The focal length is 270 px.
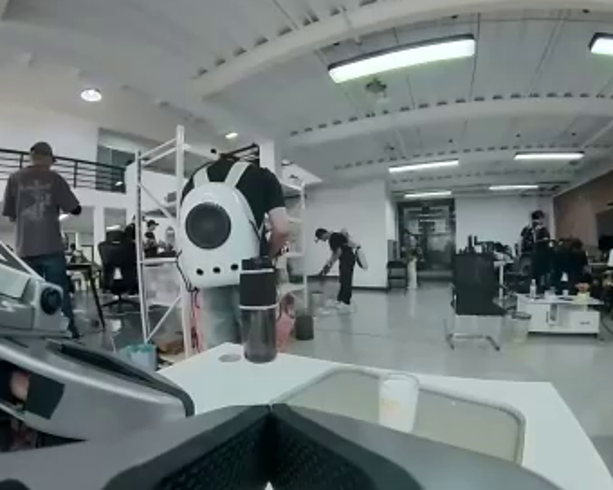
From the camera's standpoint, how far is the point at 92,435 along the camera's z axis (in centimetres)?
8.3

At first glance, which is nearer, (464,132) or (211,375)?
(211,375)

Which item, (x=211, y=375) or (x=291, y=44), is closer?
(x=211, y=375)

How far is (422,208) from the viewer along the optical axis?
5883 mm

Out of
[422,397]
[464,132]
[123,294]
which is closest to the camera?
[422,397]

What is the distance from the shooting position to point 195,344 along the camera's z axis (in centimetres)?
182.6

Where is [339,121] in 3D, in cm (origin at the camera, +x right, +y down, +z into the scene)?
(52.0, -186.0, 400.1)

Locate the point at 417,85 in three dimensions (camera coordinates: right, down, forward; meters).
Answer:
(1.346, -1.915, 3.011)

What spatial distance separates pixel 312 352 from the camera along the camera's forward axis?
2731mm

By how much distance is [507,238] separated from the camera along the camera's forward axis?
17.268 ft

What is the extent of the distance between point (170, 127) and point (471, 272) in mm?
7622

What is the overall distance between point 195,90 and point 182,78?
224 mm

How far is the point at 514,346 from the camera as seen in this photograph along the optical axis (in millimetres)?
2458

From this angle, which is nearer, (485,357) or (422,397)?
(422,397)

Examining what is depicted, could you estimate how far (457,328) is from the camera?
10.555 ft

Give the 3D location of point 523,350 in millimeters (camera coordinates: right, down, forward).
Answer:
(2258, 1013, 2327)

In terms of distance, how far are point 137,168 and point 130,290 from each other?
2093mm

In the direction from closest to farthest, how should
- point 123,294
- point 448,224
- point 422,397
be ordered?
point 422,397, point 123,294, point 448,224

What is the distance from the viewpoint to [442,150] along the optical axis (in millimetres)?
5054

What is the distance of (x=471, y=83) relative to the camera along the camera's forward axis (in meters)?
2.841

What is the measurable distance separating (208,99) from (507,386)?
3354mm

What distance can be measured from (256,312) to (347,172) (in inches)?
214.87

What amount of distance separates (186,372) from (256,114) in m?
3.763
